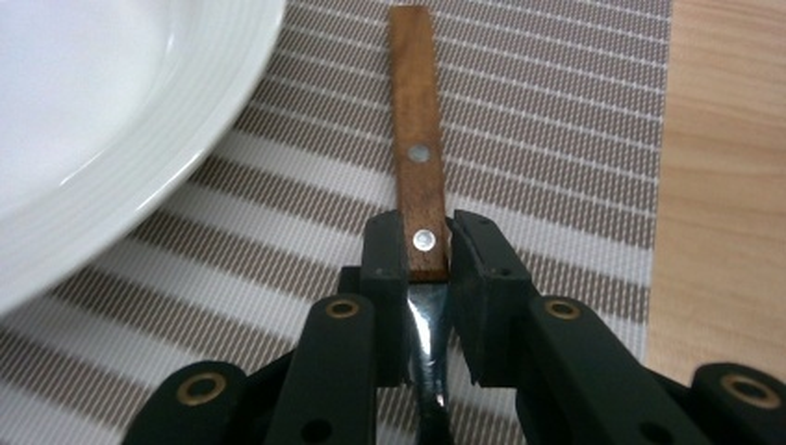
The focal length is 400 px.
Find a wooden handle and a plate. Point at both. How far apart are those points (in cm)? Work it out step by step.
Wooden handle: at (414, 69), depth ≈ 12.1 cm
Plate: at (128, 73), depth ≈ 13.8 cm
Offset in the image plane ≈ 9.7 cm
Depth offset = 13.8 − 12.1 = 1.7 cm
Total distance = √(offset in the image plane² + depth offset²) = √(9.7² + 1.7²) = 9.8 cm
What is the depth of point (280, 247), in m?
0.118
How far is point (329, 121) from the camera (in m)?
0.137
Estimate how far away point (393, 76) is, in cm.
12.0
